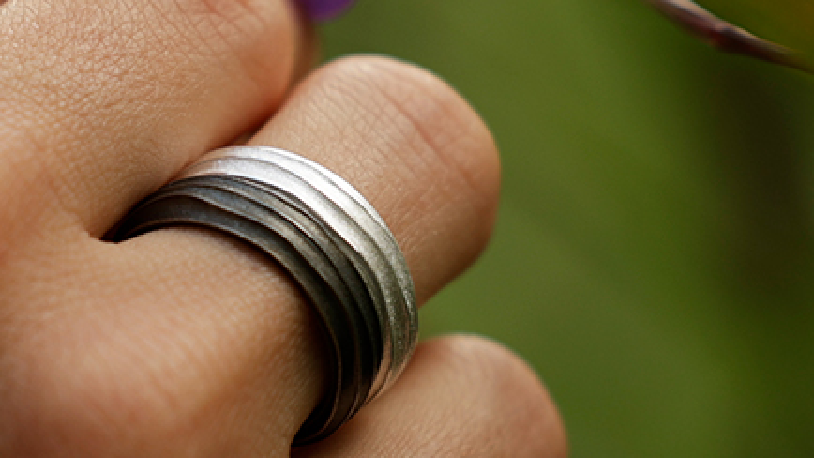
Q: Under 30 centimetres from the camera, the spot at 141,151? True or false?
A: true
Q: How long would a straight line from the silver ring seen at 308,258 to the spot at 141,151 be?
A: approximately 14 millimetres
